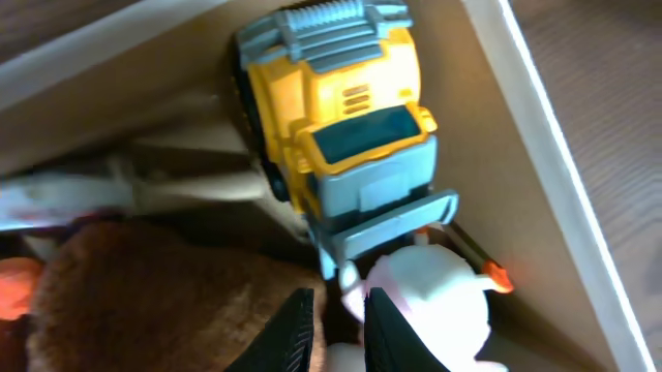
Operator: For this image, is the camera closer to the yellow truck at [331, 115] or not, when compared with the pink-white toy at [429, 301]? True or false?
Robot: True.
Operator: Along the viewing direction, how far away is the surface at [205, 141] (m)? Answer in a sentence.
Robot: The surface at [205, 141] has a depth from the camera of 0.16 meters.
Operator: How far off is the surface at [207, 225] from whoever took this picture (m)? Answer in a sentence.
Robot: The camera sees the surface at [207, 225] at a depth of 0.17 meters.
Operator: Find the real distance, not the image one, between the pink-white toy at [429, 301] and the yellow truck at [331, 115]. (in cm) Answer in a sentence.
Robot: The vector from the pink-white toy at [429, 301] to the yellow truck at [331, 115] has a length of 8 centimeters.
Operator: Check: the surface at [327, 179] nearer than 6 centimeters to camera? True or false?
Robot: False.
